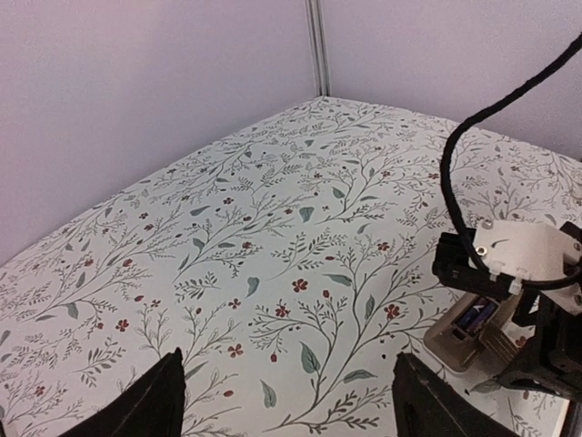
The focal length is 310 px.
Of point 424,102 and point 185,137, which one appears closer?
point 185,137

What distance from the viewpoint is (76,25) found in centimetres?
38.2

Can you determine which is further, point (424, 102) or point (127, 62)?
point (424, 102)

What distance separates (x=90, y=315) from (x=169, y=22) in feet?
1.763

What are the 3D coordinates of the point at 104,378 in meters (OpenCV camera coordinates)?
(-0.179, 0.159, 0.236)

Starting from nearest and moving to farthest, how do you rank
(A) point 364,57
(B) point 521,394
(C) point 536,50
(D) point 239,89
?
(B) point 521,394
(C) point 536,50
(D) point 239,89
(A) point 364,57

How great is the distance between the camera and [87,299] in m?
0.322

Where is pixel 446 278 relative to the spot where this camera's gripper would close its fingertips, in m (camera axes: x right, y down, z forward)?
(0.092, -0.014, 0.069)

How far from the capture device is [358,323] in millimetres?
262

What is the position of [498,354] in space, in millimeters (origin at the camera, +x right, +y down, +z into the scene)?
(170, 113, 193)

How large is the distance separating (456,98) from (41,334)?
888mm

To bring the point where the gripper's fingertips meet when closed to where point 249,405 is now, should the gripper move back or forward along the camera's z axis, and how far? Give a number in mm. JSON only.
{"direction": "forward", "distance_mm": 118}

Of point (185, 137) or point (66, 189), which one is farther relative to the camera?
point (185, 137)

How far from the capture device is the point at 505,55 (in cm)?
49.0

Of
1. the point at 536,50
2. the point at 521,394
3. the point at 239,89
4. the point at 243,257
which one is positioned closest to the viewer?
the point at 521,394

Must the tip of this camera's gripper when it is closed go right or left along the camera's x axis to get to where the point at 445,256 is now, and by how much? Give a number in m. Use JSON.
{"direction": "right", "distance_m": 0.089}

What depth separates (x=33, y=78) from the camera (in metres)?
0.363

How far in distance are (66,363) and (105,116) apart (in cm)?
42.8

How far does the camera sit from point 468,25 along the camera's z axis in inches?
20.10

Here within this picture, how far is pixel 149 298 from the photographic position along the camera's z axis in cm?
31.8

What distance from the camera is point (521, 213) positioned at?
33.8 cm

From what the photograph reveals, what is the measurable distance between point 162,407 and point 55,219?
1.861ft

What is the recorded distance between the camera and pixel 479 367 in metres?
0.202

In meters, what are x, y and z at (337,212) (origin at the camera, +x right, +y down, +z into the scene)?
(0.064, -0.002, 0.398)

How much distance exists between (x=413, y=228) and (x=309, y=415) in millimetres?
242

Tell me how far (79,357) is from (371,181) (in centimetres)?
44.3

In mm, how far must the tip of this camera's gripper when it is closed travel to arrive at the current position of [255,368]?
168
